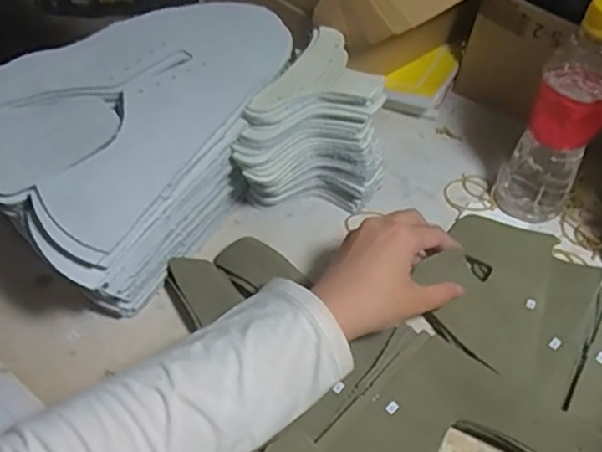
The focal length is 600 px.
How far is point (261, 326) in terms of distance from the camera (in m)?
0.372

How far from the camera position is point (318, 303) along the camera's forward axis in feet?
1.239

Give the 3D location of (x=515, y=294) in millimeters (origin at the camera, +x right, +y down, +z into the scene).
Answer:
(160, 51, 453)

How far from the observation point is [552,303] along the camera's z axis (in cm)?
44.6

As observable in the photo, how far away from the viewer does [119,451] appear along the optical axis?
1.040 feet

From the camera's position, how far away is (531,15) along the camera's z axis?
537 millimetres

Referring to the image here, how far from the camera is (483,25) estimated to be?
579 millimetres

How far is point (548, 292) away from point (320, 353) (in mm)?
194

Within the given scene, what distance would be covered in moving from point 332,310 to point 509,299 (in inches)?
5.95

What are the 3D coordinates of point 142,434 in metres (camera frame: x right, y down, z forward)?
(-0.086, 0.113, 0.323)

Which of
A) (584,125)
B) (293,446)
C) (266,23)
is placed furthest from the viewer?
(266,23)

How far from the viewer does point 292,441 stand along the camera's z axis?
35.5 centimetres

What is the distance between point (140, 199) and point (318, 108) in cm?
15.9

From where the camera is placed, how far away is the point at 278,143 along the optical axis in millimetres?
454

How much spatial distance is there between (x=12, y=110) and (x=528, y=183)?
16.01 inches

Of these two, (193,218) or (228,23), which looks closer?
(193,218)

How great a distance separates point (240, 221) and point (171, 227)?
0.320 feet

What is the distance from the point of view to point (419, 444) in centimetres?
37.3

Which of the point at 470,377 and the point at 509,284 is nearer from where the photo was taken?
the point at 470,377

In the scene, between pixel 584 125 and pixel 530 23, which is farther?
pixel 530 23

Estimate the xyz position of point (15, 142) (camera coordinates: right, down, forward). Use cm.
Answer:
(-19.2, -5.6, 39.8)

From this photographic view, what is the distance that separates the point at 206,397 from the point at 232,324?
0.054 metres

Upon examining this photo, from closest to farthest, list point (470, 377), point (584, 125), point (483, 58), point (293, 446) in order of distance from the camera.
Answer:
point (293, 446) → point (470, 377) → point (584, 125) → point (483, 58)
